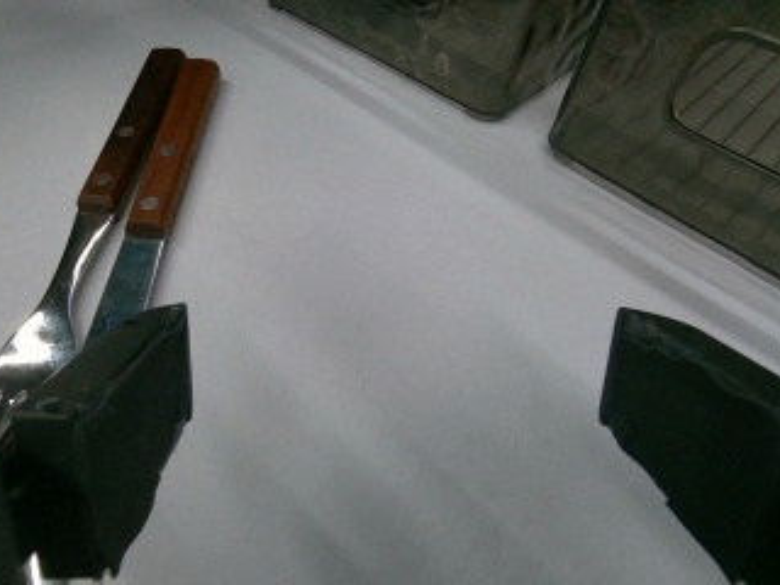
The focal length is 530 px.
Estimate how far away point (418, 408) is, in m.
0.141
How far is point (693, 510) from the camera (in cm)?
7.3
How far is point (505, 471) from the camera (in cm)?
13.1
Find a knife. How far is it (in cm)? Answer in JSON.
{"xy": [181, 132], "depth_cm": 19.4}
